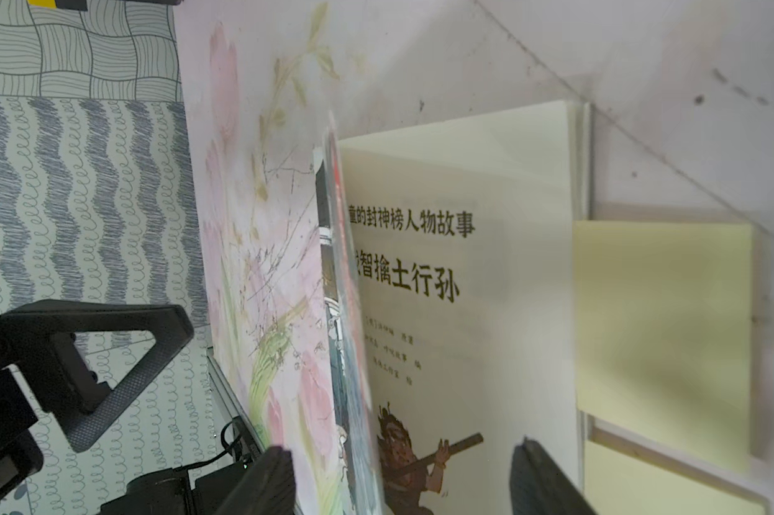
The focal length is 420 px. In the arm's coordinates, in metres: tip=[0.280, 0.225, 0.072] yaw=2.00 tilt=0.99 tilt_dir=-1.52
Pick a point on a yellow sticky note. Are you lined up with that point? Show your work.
Yellow sticky note: pixel (663, 340)
Going straight down, the gripper lands at: (563, 385)
Gap right in the image ≈ 0.027 m
Gap up in the image ≈ 0.024 m
Image right, in the arm's axes = (cos(yaw), sin(yaw)) = (cos(2.00), sin(2.00)) = (-0.416, 0.909)
Image up, in the arm's axes = (-sin(yaw), cos(yaw)) = (-0.909, -0.416)
Move = gap right × image right + gap up × image up = 0.027 × (-0.416, 0.909) + 0.024 × (-0.909, -0.416) = (-0.033, 0.015) m
Target = tip + move = (0.280, 0.225) + (-0.033, 0.015) = (0.247, 0.240) m
Length of the move = √((-0.033)² + 0.015²) = 0.036 m
Lined up (within 0.02 m)? 0.036 ≥ 0.02, so no
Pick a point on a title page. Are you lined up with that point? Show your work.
Title page: pixel (459, 282)
Going straight down, the gripper lands at: (563, 385)
Gap right in the image ≈ -0.046 m
Gap up in the image ≈ 0.021 m
Image right, in the arm's axes = (cos(yaw), sin(yaw)) = (cos(2.00), sin(2.00)) = (-0.416, 0.909)
Image up, in the arm's axes = (-sin(yaw), cos(yaw)) = (-0.909, -0.416)
Move = gap right × image right + gap up × image up = -0.046 × (-0.416, 0.909) + 0.021 × (-0.909, -0.416) = (0.000, -0.051) m
Target = tip + move = (0.280, 0.225) + (0.000, -0.051) = (0.280, 0.174) m
Length of the move = √(0.000² + (-0.051)²) = 0.051 m
Lined up (within 0.02 m)? 0.051 ≥ 0.02, so no
